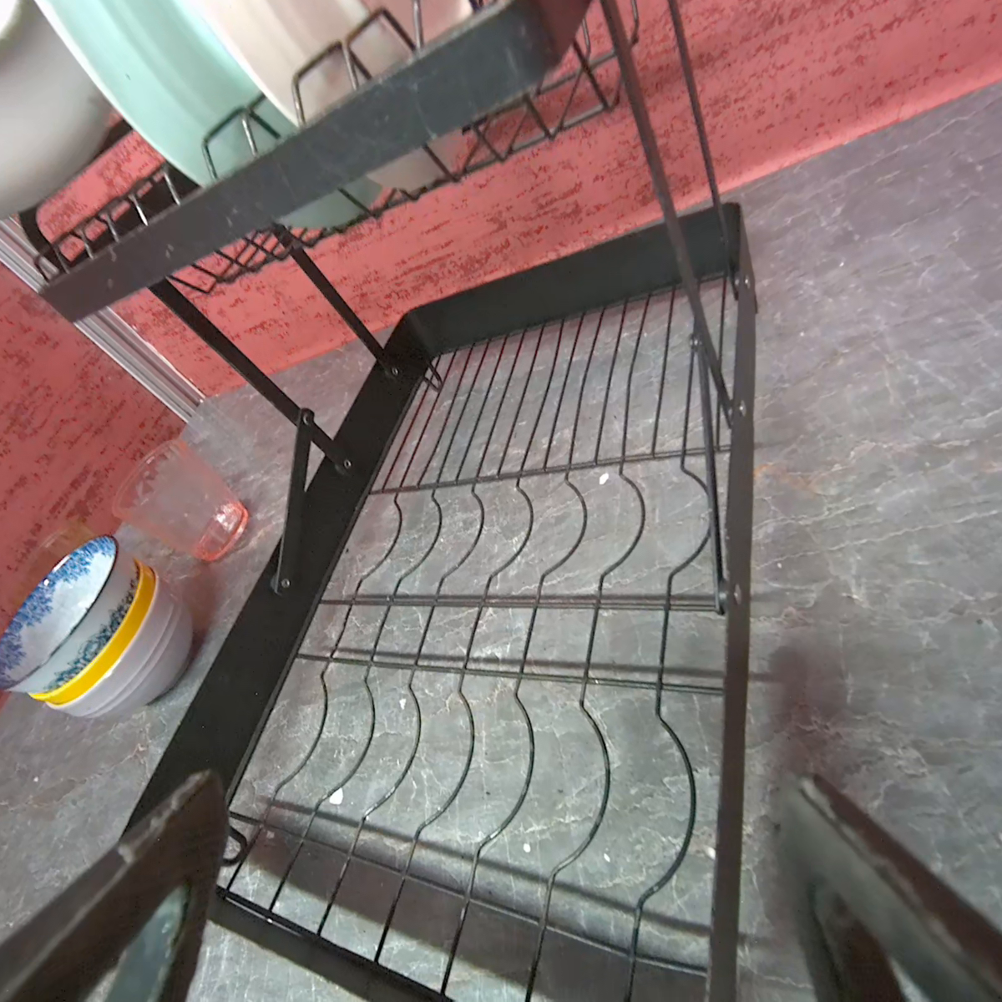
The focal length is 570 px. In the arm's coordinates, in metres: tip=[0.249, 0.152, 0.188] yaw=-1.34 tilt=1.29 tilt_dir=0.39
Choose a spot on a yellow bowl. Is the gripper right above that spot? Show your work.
Yellow bowl: at (78, 686)
Where the gripper would land: (729, 954)
Gap right in the picture ~ -0.386 m
Gap up in the picture ~ 0.160 m
Picture right, in the arm's axes = (cos(yaw), sin(yaw)) = (cos(-1.34), sin(-1.34)) = (0.229, -0.973)
Picture up, in the arm's axes = (-sin(yaw), cos(yaw)) = (0.973, 0.229)
Move = gap right * picture right + gap up * picture up = -0.386 * (0.229, -0.973) + 0.160 * (0.973, 0.229) = (0.067, 0.412) m
Target = tip + move = (0.249, 0.152) + (0.067, 0.412) = (0.316, 0.564) m
Length of the move = sqrt(0.067**2 + 0.412**2) = 0.417 m
Lined up (within 0.02 m)? 0.417 >= 0.02, so no
